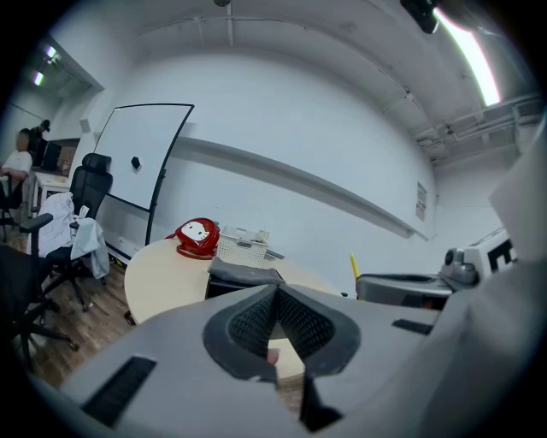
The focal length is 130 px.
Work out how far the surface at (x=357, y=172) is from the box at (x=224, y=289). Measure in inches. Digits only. 54.4
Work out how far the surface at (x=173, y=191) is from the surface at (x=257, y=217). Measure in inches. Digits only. 32.1
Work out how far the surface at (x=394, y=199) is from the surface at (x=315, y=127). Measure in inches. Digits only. 47.8
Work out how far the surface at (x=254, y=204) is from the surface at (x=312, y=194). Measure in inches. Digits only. 21.3
